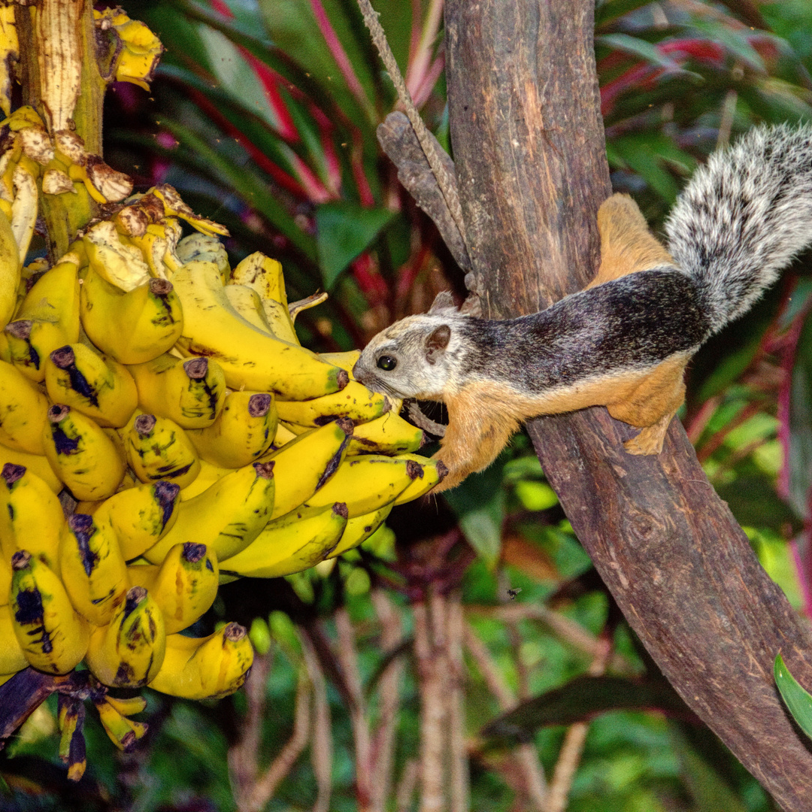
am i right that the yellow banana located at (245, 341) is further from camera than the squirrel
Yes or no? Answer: No
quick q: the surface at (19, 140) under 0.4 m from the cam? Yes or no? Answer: No
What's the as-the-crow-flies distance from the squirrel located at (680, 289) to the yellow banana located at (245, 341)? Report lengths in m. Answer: Approx. 0.378 m
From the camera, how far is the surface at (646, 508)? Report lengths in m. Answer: Approx. 0.897 m
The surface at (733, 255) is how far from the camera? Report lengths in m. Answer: Approx. 0.989 m
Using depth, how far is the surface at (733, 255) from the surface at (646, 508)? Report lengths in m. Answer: Approx. 0.238 m
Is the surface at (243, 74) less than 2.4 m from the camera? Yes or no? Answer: Yes
